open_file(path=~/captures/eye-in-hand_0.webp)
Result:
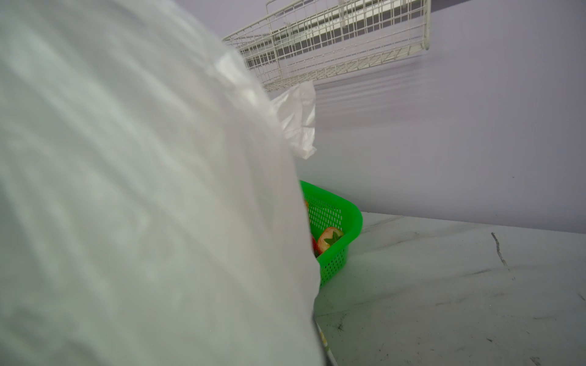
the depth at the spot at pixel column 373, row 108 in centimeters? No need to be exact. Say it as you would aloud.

Forty-one centimetres.

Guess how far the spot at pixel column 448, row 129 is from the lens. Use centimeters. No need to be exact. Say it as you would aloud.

Thirty-seven centimetres.

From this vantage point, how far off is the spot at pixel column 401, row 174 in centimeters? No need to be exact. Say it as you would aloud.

Forty-four centimetres.

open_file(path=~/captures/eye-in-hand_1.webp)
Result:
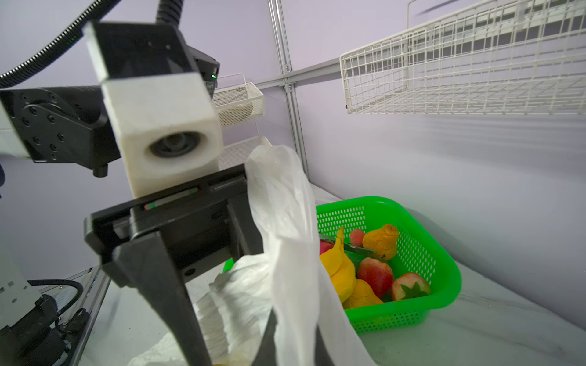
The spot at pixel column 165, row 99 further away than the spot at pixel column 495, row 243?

No.

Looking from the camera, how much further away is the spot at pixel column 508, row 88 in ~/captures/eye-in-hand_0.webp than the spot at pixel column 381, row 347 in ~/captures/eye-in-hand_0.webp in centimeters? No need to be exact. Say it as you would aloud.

Four centimetres.

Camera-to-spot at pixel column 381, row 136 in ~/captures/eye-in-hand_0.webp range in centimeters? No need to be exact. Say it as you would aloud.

Forty-three centimetres.

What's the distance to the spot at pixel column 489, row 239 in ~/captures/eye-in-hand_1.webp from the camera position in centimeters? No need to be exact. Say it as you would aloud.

Thirty-six centimetres.

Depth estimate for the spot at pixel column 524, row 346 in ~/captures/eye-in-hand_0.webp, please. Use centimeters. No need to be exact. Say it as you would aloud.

Twenty-four centimetres.

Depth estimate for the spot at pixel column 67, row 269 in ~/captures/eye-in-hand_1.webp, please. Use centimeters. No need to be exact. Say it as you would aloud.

Sixty-three centimetres.

